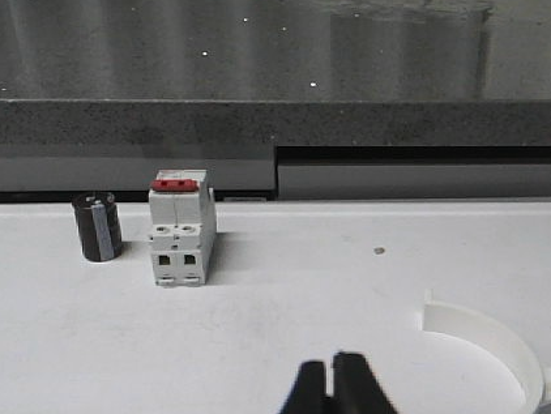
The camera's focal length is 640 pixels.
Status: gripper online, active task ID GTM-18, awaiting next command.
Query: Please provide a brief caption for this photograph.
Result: Electrical components on a white surface
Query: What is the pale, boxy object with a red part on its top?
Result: It is a circuit breaker.
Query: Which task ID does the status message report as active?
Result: The active task ID is GTM-18.
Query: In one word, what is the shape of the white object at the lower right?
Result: Curved
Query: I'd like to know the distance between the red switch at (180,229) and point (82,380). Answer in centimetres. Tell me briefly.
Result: Roughly 11.9 centimetres in a straight line.
